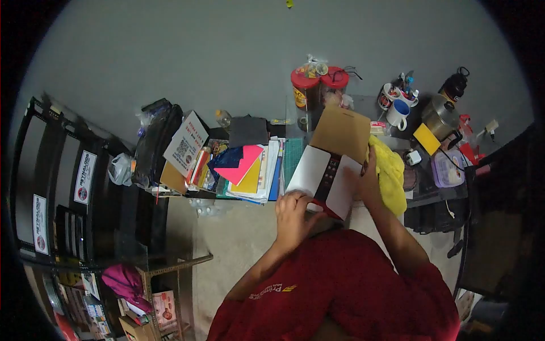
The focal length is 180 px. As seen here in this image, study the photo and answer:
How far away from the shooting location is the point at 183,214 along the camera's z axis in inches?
64.99

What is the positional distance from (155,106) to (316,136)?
85.4cm

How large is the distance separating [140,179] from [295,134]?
836 millimetres

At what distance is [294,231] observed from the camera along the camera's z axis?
0.380 metres

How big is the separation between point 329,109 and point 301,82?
14.7 cm

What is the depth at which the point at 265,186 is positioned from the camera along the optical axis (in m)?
0.804

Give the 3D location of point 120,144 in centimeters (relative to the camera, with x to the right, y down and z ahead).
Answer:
(-174.4, -33.7, 136.9)

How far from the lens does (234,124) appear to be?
92.6cm

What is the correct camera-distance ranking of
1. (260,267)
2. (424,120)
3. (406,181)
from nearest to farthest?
1. (260,267)
2. (424,120)
3. (406,181)

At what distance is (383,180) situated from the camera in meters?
0.530

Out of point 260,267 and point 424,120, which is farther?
point 424,120

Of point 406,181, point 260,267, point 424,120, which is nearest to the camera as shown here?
point 260,267

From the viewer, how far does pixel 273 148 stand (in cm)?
85.5

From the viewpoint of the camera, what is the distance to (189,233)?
5.198ft

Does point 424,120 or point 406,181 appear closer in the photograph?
point 424,120

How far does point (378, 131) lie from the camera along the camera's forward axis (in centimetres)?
59.7

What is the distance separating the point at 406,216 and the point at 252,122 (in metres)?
1.483

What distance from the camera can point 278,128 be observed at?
0.955m

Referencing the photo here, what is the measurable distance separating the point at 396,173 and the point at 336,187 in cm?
29.7

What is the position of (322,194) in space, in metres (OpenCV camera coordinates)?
(0.117, 0.048, 0.419)

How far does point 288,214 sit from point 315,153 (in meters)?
0.175

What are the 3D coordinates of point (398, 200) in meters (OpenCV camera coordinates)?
(0.455, 0.095, 0.523)
